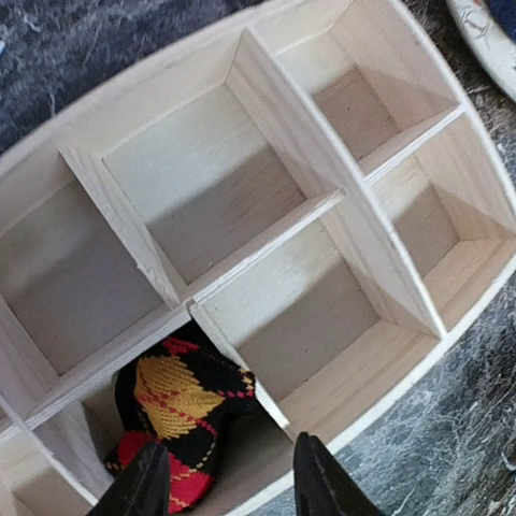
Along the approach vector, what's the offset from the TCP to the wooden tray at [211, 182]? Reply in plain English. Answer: The wooden tray at [211, 182]: 4.2 inches.
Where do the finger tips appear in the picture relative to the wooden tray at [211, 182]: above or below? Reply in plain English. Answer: The finger tips appear below the wooden tray at [211, 182] in the picture.
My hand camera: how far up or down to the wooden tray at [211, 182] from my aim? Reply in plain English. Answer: You need 1.9 inches up.
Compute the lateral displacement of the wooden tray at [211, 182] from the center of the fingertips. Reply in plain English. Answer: Approximately 0.3 inches to the left.
